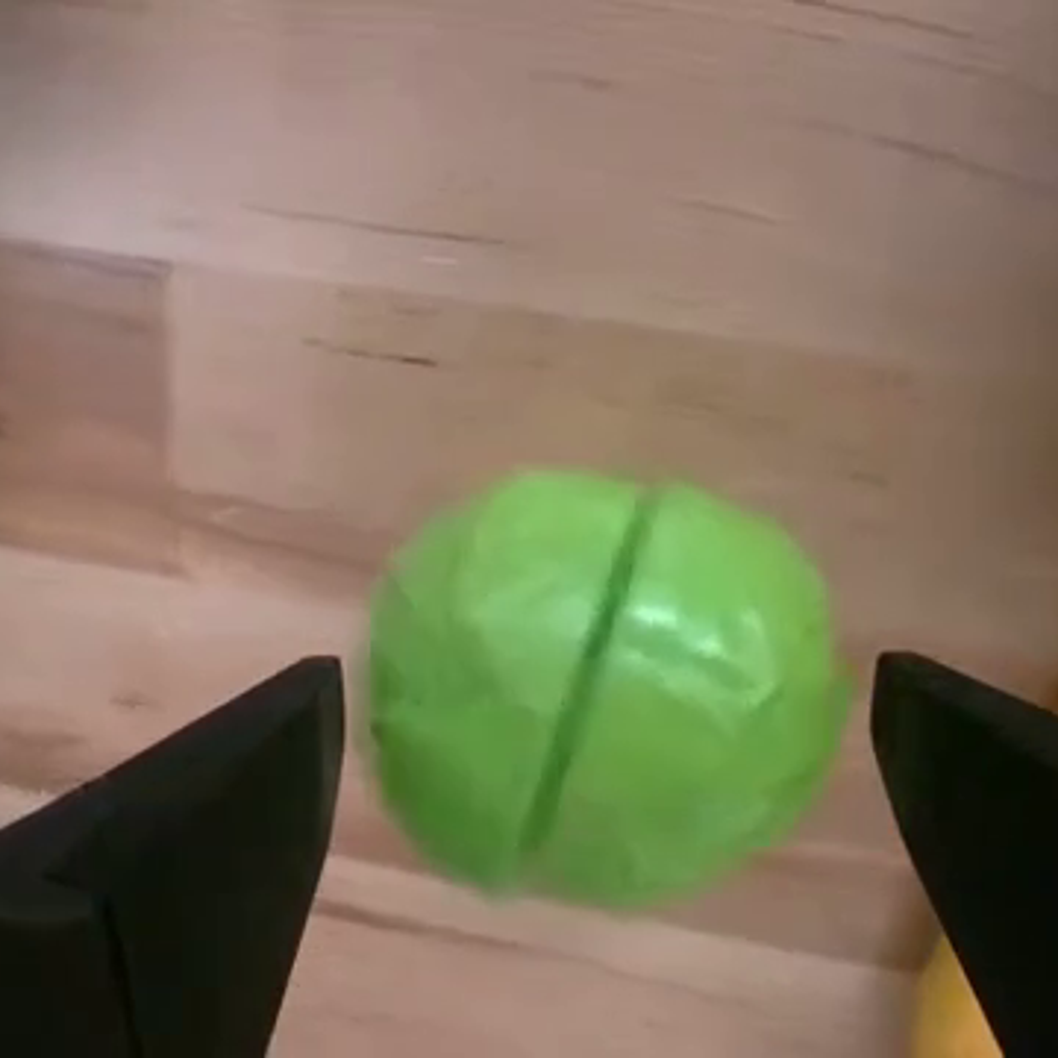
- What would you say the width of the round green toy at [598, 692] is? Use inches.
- 2.0 in
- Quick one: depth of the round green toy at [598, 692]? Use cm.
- 8.6 cm
